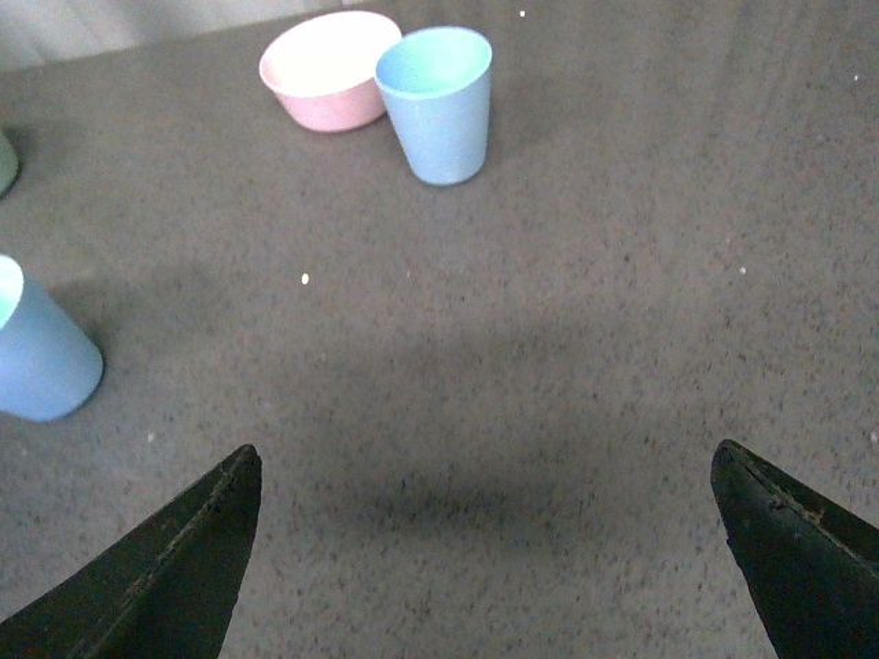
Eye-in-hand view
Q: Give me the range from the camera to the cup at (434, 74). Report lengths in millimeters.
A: 383 millimeters
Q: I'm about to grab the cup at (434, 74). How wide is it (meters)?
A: 0.065 meters
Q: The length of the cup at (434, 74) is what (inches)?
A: 4.1 inches
